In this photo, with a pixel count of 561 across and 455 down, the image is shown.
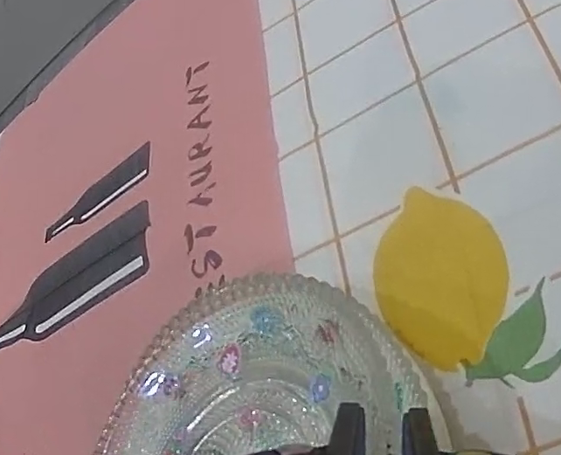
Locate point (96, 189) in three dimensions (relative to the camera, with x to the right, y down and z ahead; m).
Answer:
(-0.109, -0.023, 0.377)

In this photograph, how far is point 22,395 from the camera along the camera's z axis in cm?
35.5

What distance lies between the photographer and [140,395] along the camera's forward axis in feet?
0.797

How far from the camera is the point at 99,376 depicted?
12.24 inches

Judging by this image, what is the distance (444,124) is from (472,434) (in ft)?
0.369

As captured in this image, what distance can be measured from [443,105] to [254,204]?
9.2cm

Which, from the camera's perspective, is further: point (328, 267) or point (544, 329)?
point (328, 267)

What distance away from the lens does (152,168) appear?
0.346m

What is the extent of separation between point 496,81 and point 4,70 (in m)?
1.626

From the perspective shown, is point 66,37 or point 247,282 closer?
point 247,282

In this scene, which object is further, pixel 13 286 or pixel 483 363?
pixel 13 286

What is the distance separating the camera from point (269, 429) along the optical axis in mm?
201

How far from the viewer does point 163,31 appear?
1.321 feet

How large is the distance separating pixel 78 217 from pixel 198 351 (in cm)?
18.1

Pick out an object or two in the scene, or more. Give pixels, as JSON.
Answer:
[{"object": "glass plate", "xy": [254, 370]}]

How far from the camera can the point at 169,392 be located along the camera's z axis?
0.235m

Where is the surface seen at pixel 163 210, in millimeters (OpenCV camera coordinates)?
(-58, -9, 325)

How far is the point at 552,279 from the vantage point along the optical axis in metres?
0.186
